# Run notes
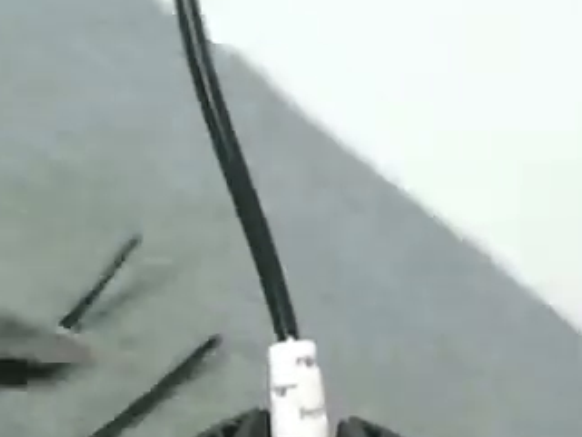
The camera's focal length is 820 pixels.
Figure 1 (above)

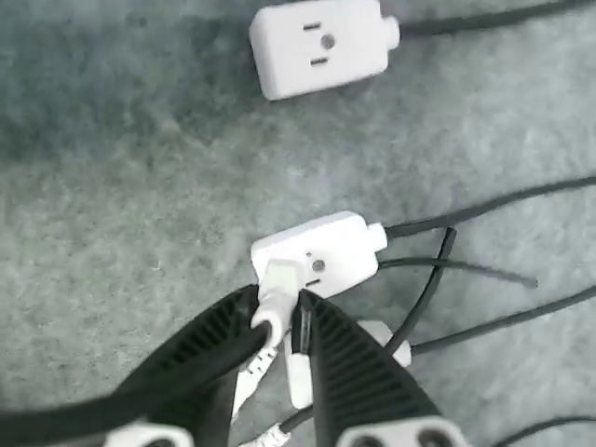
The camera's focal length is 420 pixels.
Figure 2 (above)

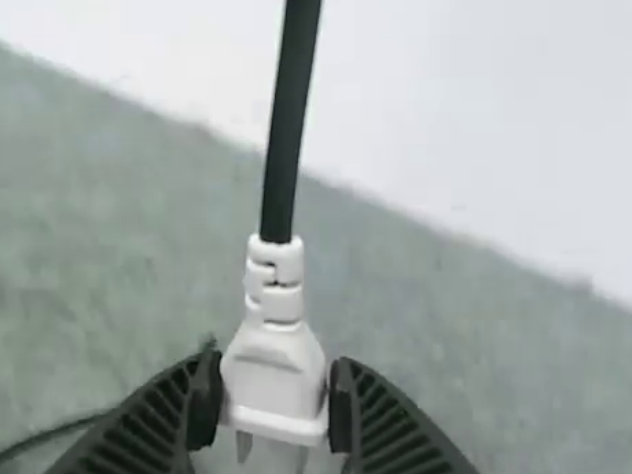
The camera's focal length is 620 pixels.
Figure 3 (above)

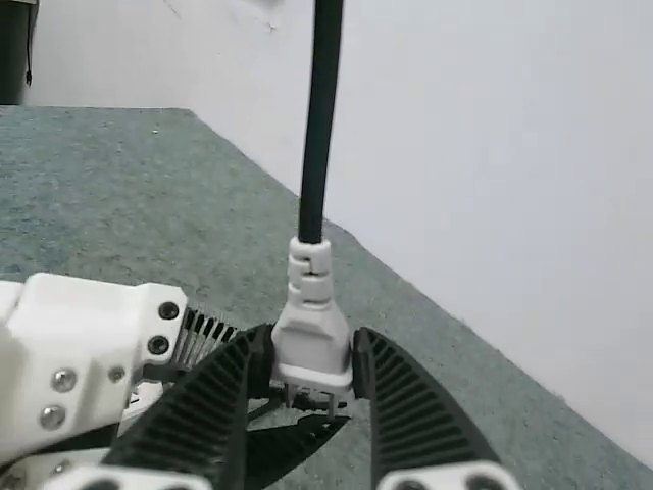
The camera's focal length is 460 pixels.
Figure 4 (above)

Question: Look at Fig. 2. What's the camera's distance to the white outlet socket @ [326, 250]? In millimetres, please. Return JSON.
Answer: {"result_mm": 170}

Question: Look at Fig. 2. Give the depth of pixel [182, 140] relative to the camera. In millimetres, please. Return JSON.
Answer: {"result_mm": 171}

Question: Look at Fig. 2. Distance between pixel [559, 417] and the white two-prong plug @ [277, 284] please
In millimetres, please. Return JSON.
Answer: {"result_mm": 215}

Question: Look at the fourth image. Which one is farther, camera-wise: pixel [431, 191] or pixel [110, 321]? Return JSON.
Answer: {"result": "pixel [431, 191]"}

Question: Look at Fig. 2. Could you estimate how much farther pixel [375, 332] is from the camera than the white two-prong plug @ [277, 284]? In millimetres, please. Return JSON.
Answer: {"result_mm": 73}

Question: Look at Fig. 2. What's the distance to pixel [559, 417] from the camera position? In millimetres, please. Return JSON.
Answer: {"result_mm": 241}

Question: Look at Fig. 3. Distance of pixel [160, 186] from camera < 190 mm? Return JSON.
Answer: {"result": false}

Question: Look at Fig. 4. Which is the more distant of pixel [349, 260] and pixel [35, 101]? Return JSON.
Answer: {"result": "pixel [35, 101]"}

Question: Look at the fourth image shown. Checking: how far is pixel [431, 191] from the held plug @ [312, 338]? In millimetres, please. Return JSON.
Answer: {"result_mm": 452}

